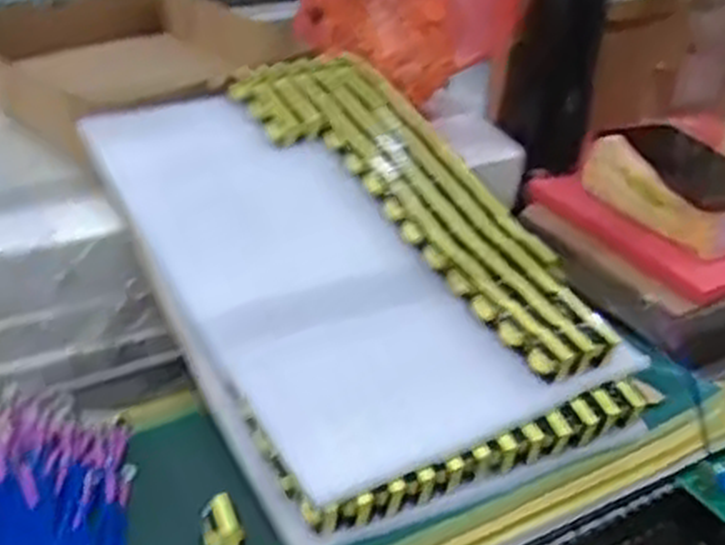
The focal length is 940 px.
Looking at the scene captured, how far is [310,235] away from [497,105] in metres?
0.298

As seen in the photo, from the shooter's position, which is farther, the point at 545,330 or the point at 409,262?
the point at 409,262

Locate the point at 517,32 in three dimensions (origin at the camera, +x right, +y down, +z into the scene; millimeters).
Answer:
(133, -206, 800)

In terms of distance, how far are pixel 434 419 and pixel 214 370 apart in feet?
0.424

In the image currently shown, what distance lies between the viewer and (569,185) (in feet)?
2.684

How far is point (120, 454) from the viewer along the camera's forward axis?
1.730ft

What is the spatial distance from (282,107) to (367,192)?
92mm

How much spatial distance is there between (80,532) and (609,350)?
30.4 centimetres

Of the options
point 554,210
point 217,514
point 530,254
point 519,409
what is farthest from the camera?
point 554,210

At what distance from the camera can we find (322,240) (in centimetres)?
61.6

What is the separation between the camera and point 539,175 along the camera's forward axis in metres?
0.840

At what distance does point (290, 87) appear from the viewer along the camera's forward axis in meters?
0.687

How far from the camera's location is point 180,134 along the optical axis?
659 millimetres

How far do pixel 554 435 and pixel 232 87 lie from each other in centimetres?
35.2

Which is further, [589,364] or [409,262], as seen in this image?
[409,262]

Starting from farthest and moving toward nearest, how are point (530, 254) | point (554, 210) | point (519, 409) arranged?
point (554, 210), point (530, 254), point (519, 409)

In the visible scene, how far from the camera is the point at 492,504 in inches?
19.99

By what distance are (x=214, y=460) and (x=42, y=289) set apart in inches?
8.15

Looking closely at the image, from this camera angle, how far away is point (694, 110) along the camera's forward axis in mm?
947

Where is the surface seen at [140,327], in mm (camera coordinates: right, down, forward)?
(-162, 40, 690)

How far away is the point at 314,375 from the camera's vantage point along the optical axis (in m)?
0.528

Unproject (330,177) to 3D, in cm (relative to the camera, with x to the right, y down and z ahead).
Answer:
(-2.2, -6.7, 66.2)

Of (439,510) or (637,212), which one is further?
(637,212)
